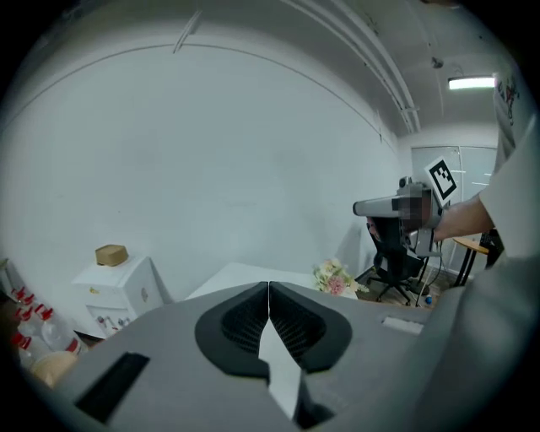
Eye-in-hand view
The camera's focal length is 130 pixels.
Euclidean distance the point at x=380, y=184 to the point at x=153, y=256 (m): 2.618
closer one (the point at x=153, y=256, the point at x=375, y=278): point at x=153, y=256
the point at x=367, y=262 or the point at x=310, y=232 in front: point at x=310, y=232
